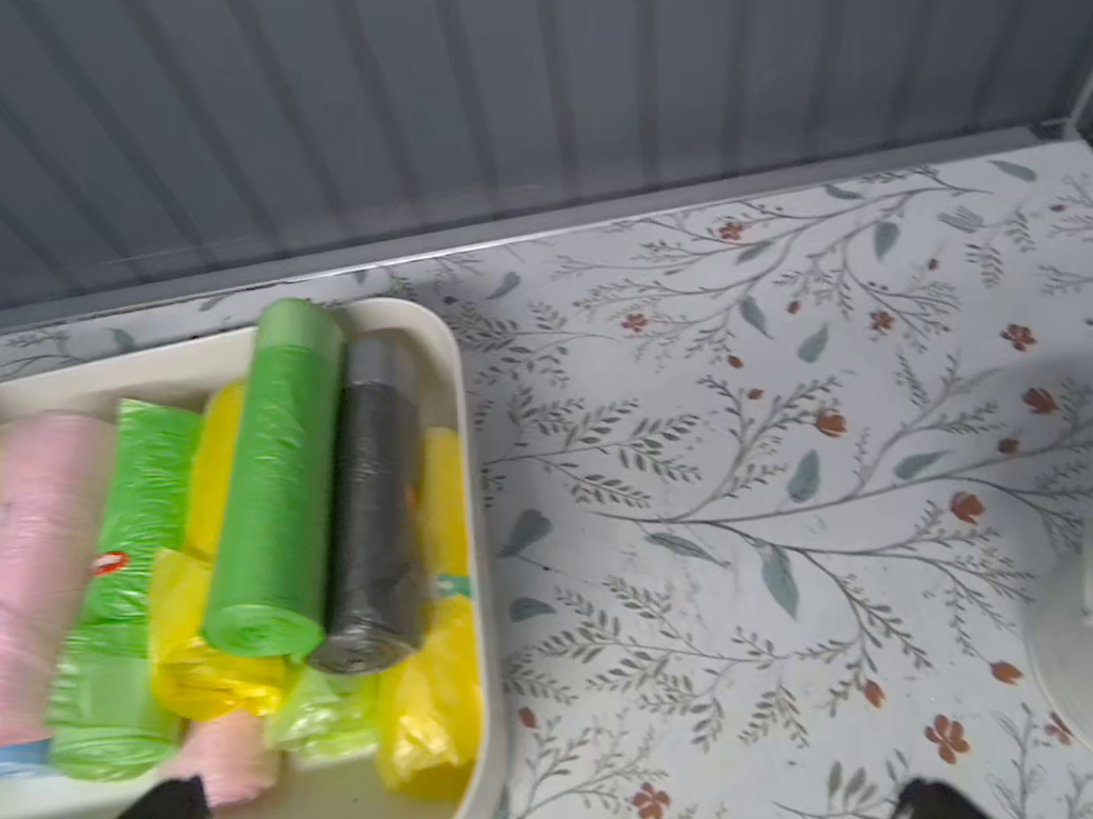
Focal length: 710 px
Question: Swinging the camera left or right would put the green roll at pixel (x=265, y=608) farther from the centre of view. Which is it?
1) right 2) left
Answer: 1)

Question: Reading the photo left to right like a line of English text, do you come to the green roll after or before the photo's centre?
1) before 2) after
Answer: 1)

